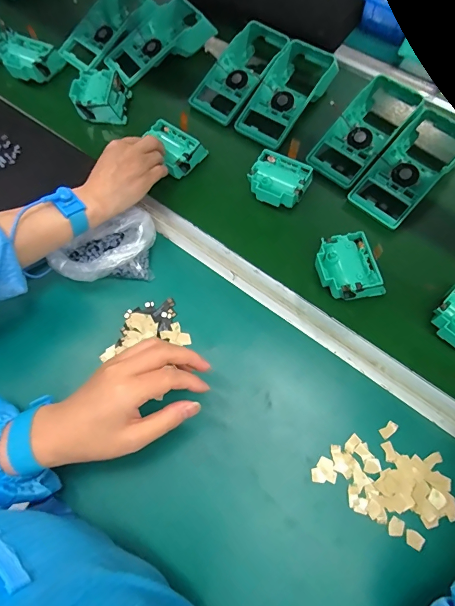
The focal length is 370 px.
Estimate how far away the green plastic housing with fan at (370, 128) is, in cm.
54.2
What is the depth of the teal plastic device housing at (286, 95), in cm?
59.1
